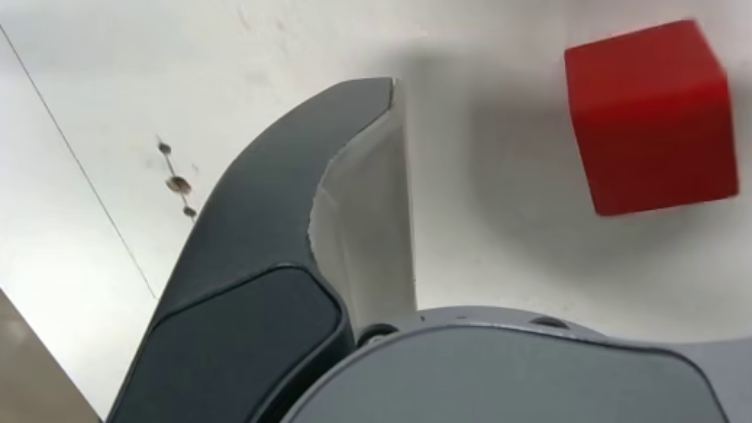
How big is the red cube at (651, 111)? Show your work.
True size ≈ 5.5 cm
Endpoints: (638, 30), (667, 207)
Apparent size = √((667 - 638)² + (207 - 30)²) = 179 px
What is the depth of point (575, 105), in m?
0.16
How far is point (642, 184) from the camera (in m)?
0.17
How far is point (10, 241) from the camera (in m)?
0.31
